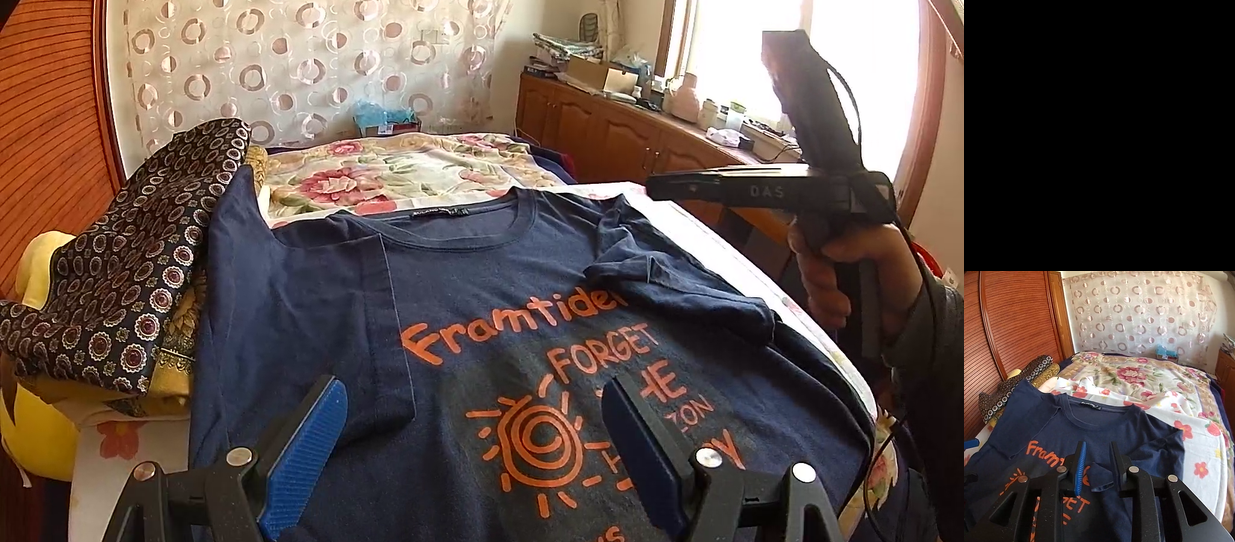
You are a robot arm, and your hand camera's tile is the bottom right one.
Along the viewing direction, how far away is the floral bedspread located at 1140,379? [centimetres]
Approx. 90.4 cm.
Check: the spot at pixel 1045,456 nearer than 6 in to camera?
No.
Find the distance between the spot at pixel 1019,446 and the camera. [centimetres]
Approx. 22.2 cm.
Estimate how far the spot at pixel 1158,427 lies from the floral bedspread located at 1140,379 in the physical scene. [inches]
Approx. 29.5 in.
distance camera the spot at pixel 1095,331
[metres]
Approx. 1.836 m.
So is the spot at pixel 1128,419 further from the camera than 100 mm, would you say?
Yes.
